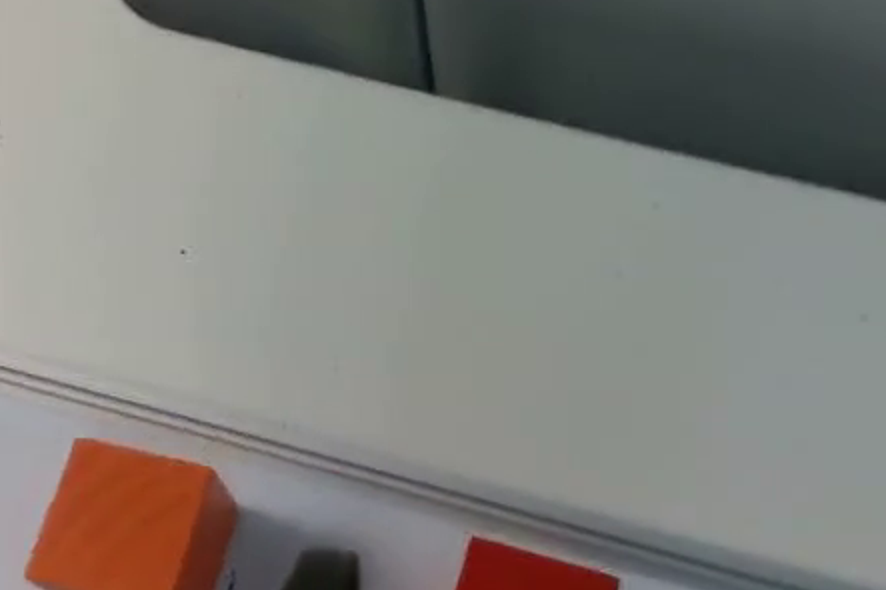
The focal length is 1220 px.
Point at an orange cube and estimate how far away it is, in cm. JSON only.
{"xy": [139, 523], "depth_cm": 38.8}
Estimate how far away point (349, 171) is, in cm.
50.6
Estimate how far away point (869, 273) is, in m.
0.469
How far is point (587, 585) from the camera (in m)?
0.369
